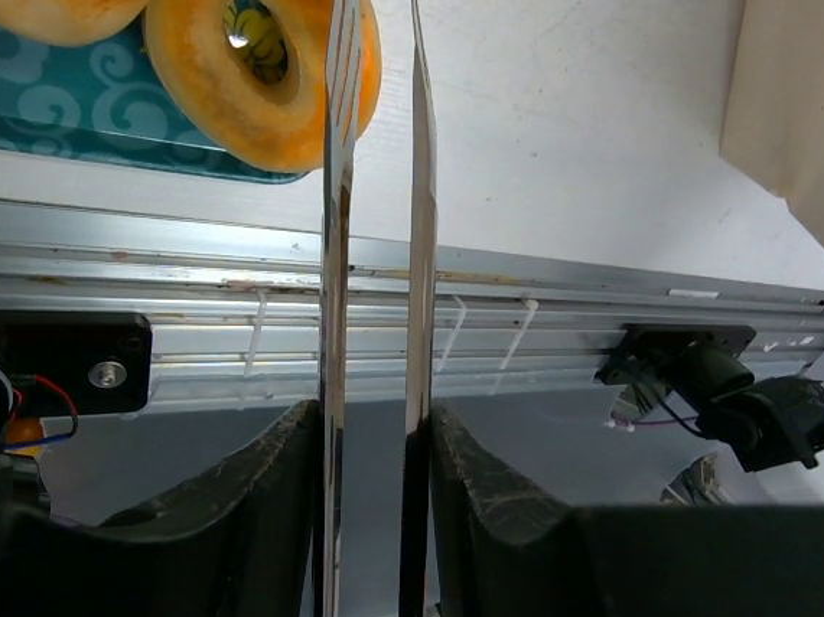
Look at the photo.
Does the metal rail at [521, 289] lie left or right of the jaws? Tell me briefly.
To grasp the metal rail at [521, 289], the jaws have to slide right.
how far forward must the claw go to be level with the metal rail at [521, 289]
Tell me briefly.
The gripper's remaining advance to be level with the metal rail at [521, 289] is 23.3 centimetres.
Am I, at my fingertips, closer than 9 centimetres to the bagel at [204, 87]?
no
